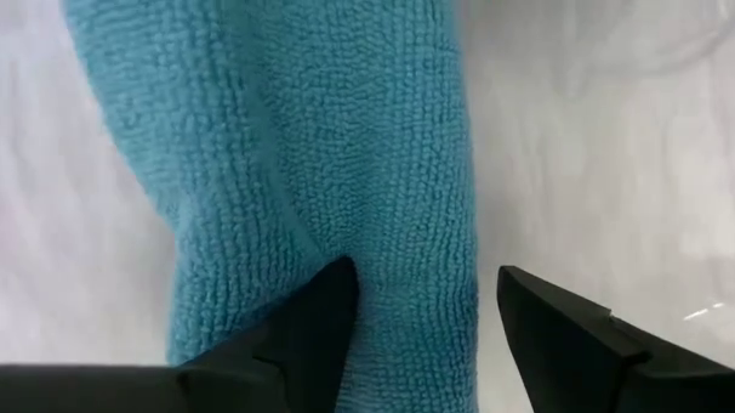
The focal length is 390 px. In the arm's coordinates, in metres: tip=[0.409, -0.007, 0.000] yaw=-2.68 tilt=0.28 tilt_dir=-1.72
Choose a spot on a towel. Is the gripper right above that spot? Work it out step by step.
Towel: pixel (284, 108)
Spot straight below the gripper: (427, 291)
Error right in the picture ≈ -0.038 m
Error up in the picture ≈ 0.050 m
Picture right, in the arm's axes = (cos(yaw), sin(yaw)) = (cos(-2.68), sin(-2.68)) = (-0.895, -0.445)
Picture up, in the arm's axes = (-sin(yaw), cos(yaw)) = (0.445, -0.895)
Move = error right · picture right + error up · picture up = -0.038 · (-0.895, -0.445) + 0.050 · (0.445, -0.895) = (0.056, -0.028) m
Target = tip + move = (0.409, -0.007) + (0.056, -0.028) = (0.465, -0.035) m
Length of the move = √(0.056² + (-0.028)²) = 0.063 m
Lined up (within 0.02 m)? 0.063 ≥ 0.02, so no
